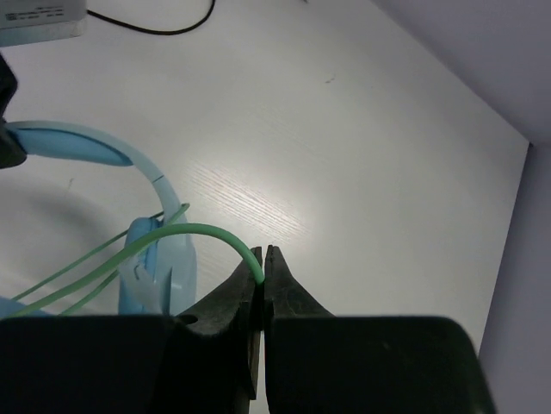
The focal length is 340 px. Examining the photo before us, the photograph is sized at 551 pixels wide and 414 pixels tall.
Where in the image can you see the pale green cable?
(176, 231)

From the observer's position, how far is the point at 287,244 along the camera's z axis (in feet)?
1.517

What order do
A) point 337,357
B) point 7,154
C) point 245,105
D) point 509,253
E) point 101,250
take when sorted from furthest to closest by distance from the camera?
1. point 509,253
2. point 245,105
3. point 101,250
4. point 7,154
5. point 337,357

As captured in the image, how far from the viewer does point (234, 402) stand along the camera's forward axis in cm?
6.8

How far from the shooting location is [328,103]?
20.42 inches

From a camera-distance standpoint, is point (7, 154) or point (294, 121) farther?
point (294, 121)

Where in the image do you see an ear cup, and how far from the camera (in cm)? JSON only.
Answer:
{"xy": [164, 260], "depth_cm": 24.4}

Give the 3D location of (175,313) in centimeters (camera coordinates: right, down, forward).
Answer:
(-7.3, 7.5, 24.4)

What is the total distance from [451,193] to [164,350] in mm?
648

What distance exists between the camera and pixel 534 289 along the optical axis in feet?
1.865

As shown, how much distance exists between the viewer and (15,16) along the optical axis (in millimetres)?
138

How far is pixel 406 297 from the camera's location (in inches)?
20.80

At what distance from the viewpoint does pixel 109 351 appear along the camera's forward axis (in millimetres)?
31

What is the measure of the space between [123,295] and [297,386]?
234 mm

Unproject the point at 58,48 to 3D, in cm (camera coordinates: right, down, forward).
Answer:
(-25.0, -18.3, 38.4)

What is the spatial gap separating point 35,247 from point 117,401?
40.4cm

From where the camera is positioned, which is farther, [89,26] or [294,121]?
[294,121]

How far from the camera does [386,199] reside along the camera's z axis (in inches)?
21.14

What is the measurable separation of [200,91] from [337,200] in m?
0.243
